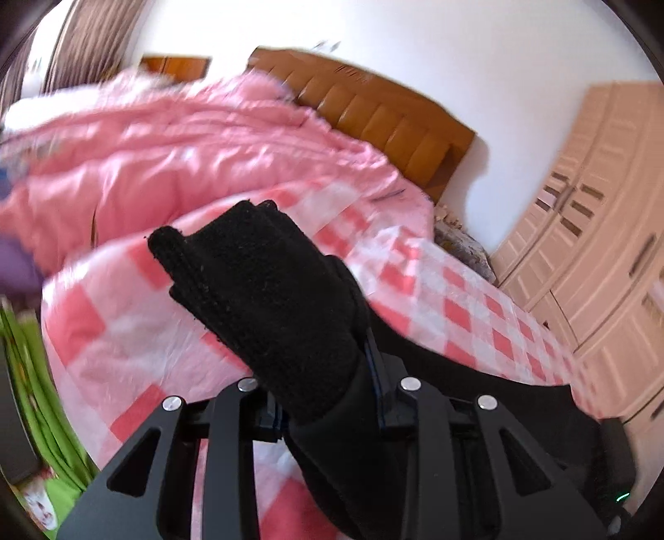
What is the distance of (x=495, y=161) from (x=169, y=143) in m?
1.765

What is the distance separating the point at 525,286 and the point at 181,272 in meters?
1.485

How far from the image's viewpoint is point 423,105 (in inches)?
50.48

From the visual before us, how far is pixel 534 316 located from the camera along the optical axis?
2.984 ft

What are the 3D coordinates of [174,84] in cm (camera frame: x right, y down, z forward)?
(-148.4, -176.3, 156.7)

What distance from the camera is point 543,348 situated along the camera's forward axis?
413 mm

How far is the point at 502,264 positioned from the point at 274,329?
1769 millimetres

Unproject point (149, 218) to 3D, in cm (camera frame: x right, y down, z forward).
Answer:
(-27.3, -8.0, 30.6)

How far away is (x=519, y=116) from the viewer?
1103mm

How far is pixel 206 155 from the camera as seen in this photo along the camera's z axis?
1.423ft

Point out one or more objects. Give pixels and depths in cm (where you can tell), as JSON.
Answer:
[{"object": "pants", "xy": [266, 291]}, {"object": "crumpled pink quilt", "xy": [166, 166], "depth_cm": 33.5}, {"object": "beige wardrobe", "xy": [602, 233]}, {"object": "orange-brown headboard", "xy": [374, 108], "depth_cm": 135.8}]

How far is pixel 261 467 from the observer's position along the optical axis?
128 mm

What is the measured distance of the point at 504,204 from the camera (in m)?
1.434

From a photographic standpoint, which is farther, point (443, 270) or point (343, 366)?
point (443, 270)

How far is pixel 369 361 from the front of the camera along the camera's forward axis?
92 millimetres

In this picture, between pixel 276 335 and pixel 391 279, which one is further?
pixel 391 279

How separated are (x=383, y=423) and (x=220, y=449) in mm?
47

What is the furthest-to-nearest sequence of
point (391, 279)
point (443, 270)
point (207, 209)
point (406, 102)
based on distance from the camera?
1. point (406, 102)
2. point (443, 270)
3. point (391, 279)
4. point (207, 209)
